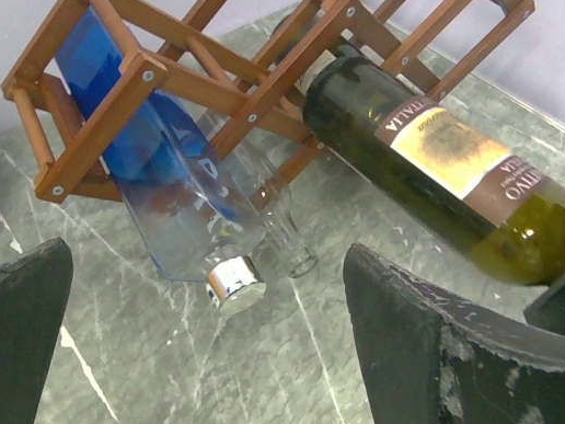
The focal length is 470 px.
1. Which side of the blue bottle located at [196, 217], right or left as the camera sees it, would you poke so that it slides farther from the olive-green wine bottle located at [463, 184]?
Right
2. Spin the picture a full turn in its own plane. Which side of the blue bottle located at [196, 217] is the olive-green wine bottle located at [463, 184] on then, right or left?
Right
